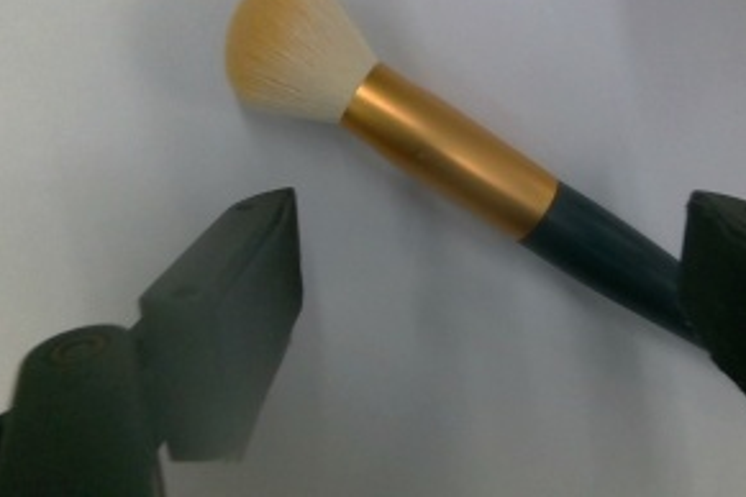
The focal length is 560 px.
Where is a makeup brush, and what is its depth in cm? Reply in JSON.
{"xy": [306, 73], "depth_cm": 10.6}
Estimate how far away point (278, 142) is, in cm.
13.0
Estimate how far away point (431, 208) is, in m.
0.13
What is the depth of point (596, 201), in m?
0.13
